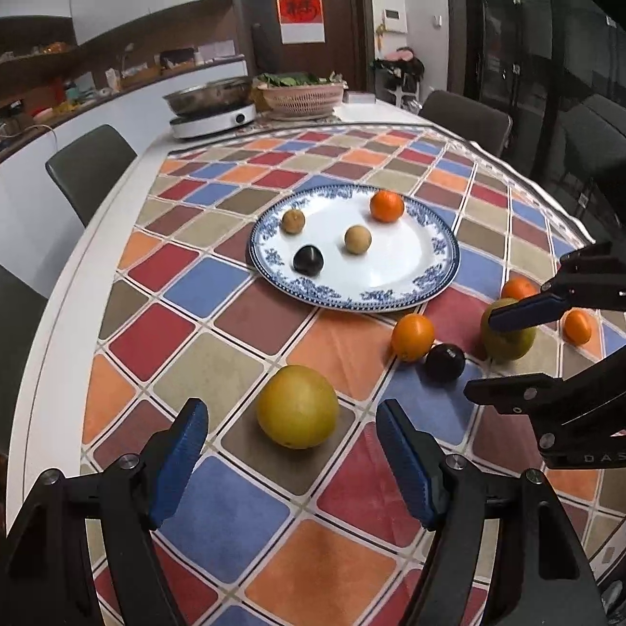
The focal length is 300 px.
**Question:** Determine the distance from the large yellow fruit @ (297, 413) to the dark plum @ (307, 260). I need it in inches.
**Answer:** 5.9 in

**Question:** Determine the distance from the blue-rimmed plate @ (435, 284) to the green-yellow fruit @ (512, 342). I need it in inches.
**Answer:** 3.5 in

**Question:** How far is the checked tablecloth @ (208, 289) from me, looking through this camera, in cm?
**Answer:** 28.0 cm

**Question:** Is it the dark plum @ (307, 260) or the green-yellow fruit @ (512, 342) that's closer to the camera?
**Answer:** the green-yellow fruit

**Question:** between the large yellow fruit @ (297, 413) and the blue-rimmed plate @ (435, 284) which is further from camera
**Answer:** the blue-rimmed plate

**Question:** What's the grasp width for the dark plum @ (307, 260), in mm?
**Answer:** 27 mm

